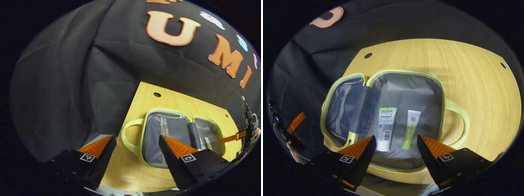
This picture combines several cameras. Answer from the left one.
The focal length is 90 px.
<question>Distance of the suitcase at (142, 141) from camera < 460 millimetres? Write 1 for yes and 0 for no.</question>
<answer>1</answer>
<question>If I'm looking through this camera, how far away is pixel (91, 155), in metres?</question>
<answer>0.067 metres</answer>
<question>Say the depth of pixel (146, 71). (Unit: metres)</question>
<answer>0.580 metres</answer>
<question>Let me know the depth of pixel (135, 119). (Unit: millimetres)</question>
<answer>356 millimetres</answer>
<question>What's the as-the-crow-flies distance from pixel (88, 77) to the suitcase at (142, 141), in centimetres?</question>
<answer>61.6 centimetres</answer>
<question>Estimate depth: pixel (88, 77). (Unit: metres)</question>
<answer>0.599 metres</answer>
